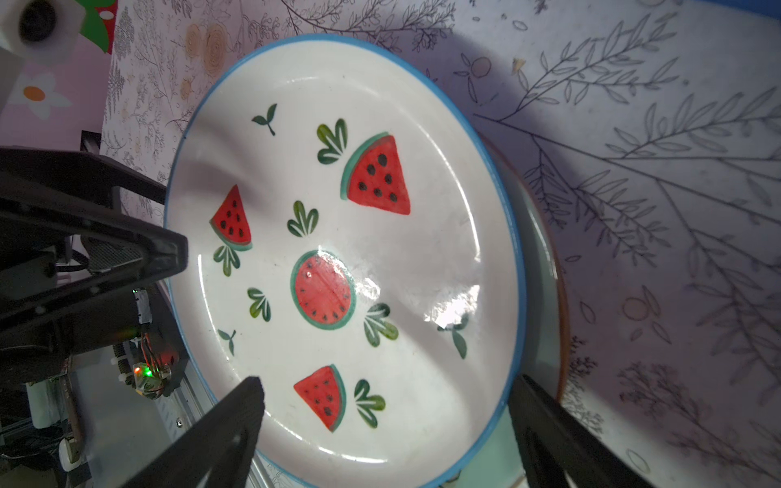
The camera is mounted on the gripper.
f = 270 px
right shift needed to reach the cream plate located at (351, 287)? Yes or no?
no
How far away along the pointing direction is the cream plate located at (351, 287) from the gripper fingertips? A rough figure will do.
0.05m
